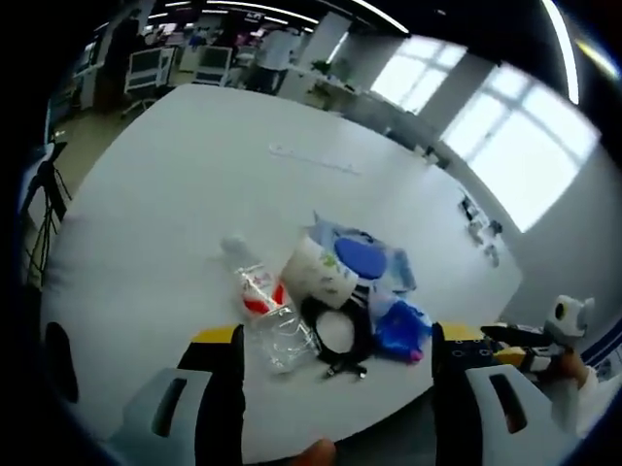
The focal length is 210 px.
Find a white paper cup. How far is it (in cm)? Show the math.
Pixel: (314, 272)
Endpoints: (291, 258), (349, 296)
Size in pixels = √((349 − 291)² + (296 − 258)²) = 69 px
Real size ≈ 8.1 cm
Distance = focal length × real size ÷ size in pixels = 210 × 8.1 ÷ 69 = 24.7 cm
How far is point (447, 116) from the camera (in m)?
2.209
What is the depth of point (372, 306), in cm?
27.6
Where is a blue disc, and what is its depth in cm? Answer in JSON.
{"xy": [365, 259], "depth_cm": 36.4}
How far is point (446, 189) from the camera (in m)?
1.108
